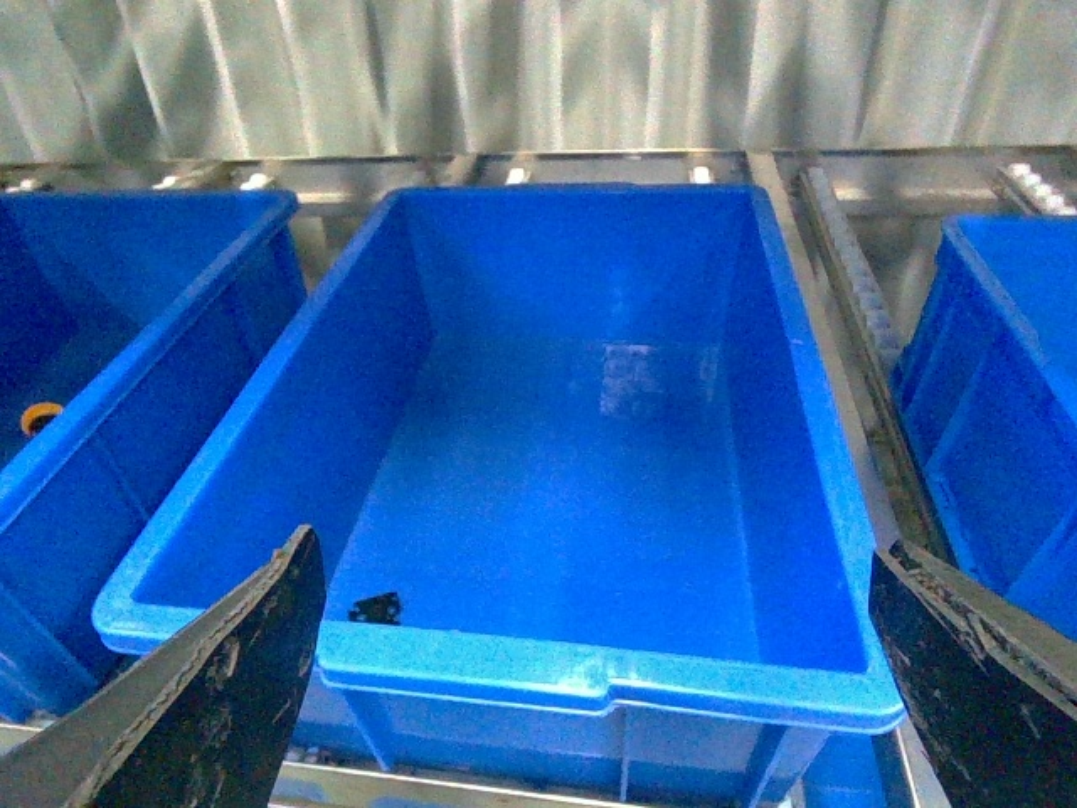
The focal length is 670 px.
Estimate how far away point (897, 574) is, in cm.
9.0
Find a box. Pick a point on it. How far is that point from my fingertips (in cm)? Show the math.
Where the fingertips would meet: pixel (592, 562), depth ~ 10.0 cm
Box: pixel (505, 655), depth ~ 26.9 cm
Forward = object depth - fingertip depth = 26.9 - 10.0 = 16.9 cm
Right of the fingertips ~ -2.1 cm
Down from the fingertips ~ 7.5 cm
Total distance = sqrt(forward**2 + right**2 + down**2) = sqrt(16.9**2 + (-2.1)**2 + 7.5**2) = 18.6 cm
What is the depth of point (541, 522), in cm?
55.2
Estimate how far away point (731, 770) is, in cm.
32.9
